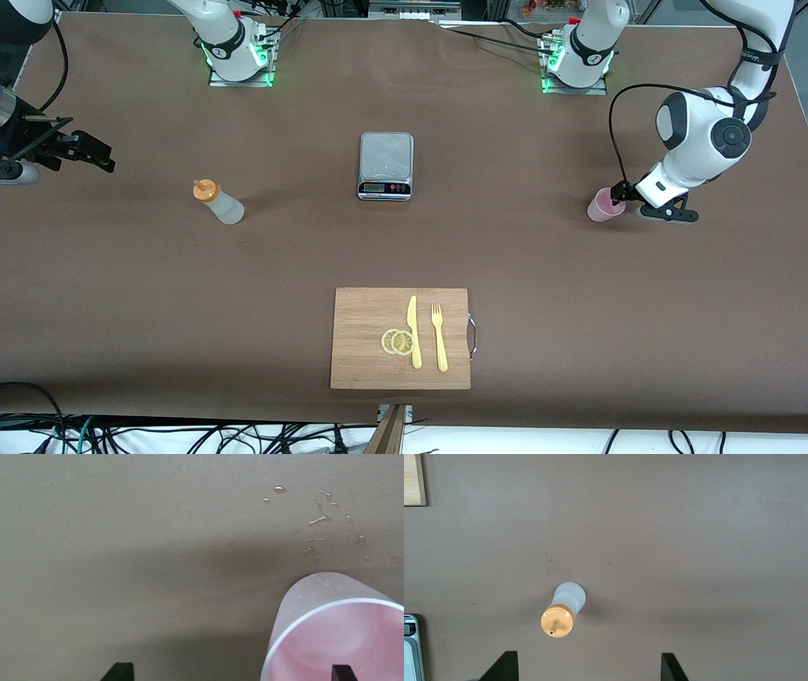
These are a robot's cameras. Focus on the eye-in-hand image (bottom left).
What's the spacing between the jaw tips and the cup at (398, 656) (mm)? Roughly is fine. 82
